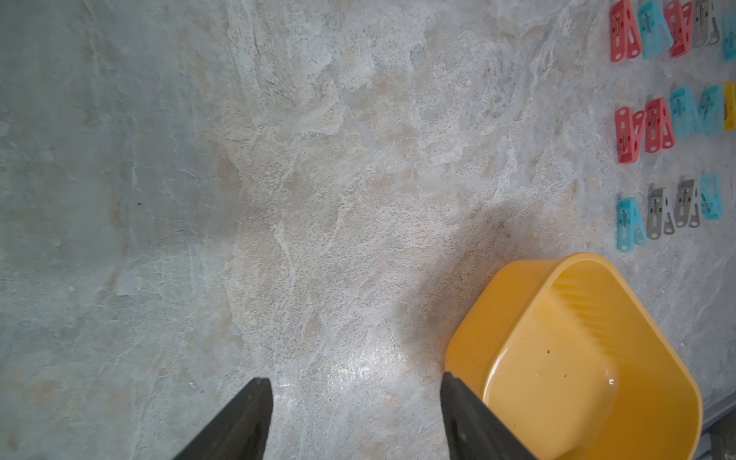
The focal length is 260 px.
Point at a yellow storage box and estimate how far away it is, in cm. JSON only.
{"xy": [561, 350], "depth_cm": 26.7}
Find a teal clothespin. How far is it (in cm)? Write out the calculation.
Position in the image: (632, 234)
Endpoints: (632, 197), (632, 249)
Apparent span = 249 − 197 = 52 px
Physical span ≈ 5.5 cm
Depth = focal length × physical span ÷ apparent span = 260 × 5.5 ÷ 52 = 27.5 cm
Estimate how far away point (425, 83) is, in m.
0.221
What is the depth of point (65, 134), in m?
0.159
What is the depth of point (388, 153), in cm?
21.4
